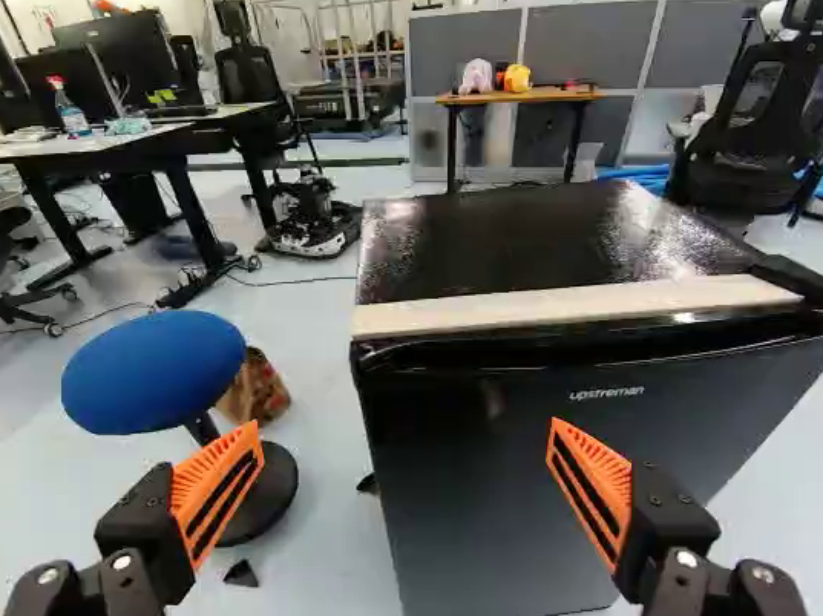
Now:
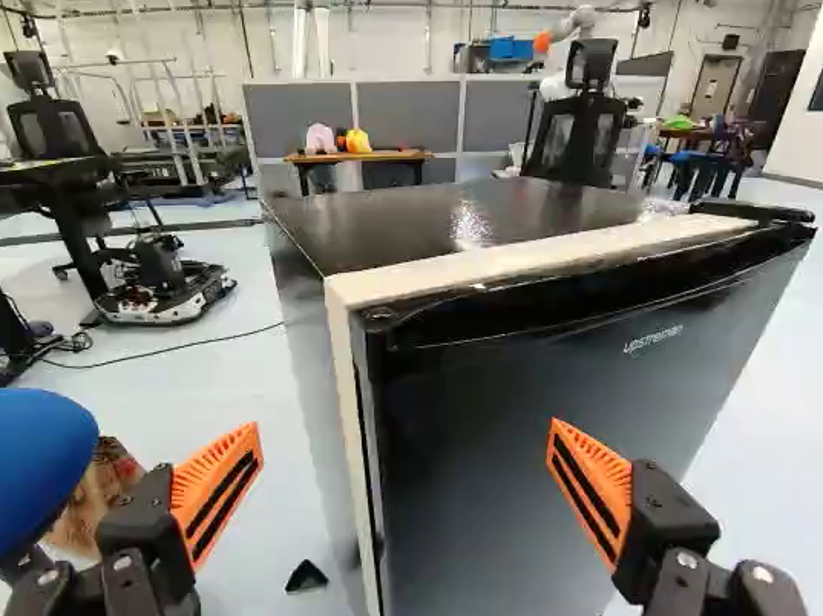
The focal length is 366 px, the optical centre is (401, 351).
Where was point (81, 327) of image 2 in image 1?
[255, 250]
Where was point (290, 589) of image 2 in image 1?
[361, 489]
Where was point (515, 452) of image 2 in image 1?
[474, 446]
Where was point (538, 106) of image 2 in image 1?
[749, 42]
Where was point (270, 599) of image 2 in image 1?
[344, 492]
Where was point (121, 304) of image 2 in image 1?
[283, 236]
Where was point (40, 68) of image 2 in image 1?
[240, 16]
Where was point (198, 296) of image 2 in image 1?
[340, 236]
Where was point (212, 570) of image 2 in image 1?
[311, 459]
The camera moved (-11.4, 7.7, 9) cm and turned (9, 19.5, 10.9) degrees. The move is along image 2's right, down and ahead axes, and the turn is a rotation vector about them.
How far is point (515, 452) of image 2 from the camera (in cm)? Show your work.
In image 1: (474, 446)
Lens distortion: small
With the camera's turn undone = (474, 446) rotated by (-9, -19.5, -10.9) degrees = (372, 504)
Shift in x = 372 − 515 = -143 px
Pixels from centre = 372 − 401 = -29 px
Depth = (focal length × move right − pixels from centre × move ahead) / shift = (366 × (-11.4) − (-29) × 9) / (-143) = (-4172.4 − (-261)) / (-143) = -3911.4 / (-143) = 27.4 cm
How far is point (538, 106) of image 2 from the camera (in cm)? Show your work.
In image 1: (749, 42)
Lens distortion: too large to triangulate
Estimated depth ≈ 216.8 cm
